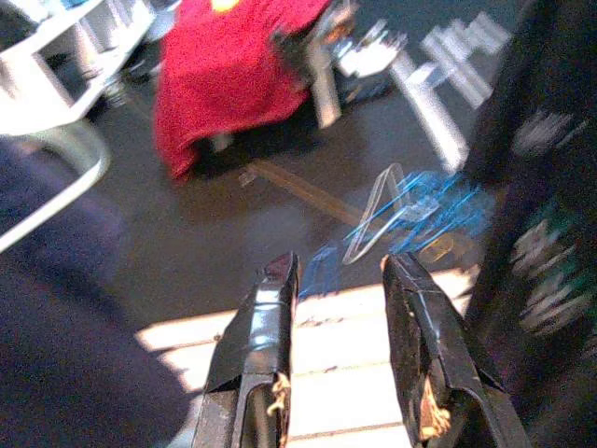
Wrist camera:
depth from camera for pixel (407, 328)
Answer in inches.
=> 3.1 in
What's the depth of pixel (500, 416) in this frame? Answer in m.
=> 0.061 m
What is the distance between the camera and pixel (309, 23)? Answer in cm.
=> 107.5 cm
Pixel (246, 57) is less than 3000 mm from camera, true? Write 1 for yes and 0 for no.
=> 1
